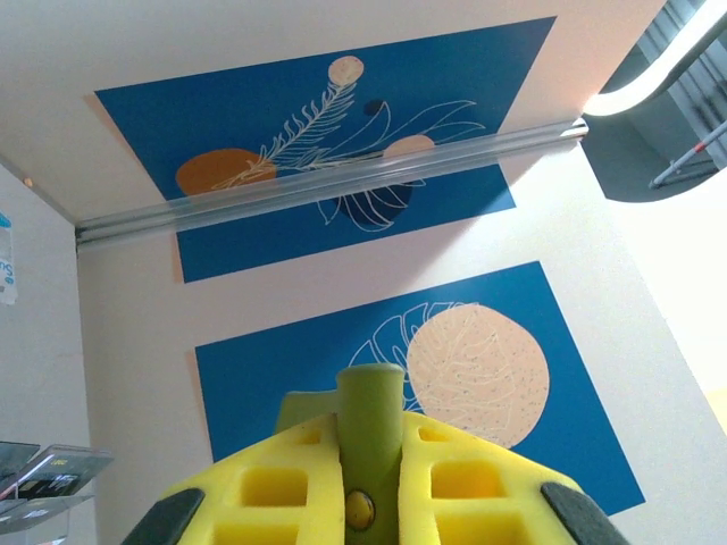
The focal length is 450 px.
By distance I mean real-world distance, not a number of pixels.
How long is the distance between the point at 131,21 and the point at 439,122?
1.603ft

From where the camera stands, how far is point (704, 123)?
91.25 inches

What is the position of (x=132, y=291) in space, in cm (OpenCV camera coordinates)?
(-37.9, 3.2, 72.7)

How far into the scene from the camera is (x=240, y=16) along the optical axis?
1.600 ft

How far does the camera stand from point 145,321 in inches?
27.98

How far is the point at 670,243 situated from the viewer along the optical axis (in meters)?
2.076

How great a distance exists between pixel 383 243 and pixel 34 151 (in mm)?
526

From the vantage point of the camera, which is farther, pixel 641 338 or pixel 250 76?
pixel 641 338

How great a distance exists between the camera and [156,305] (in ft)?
2.369

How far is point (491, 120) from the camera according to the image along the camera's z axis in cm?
81.8

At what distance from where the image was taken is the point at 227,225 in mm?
787

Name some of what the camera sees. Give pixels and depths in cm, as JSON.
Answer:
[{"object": "snap stud", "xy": [359, 509], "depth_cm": 5.8}]

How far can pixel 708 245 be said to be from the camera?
2097mm

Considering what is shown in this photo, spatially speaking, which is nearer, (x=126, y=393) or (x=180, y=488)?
(x=180, y=488)

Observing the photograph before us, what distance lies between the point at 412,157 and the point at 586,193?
356 millimetres

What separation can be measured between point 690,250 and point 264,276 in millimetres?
2150

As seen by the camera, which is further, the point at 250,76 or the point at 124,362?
the point at 124,362

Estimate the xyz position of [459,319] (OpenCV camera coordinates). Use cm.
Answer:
(16.3, 8.2, 76.5)
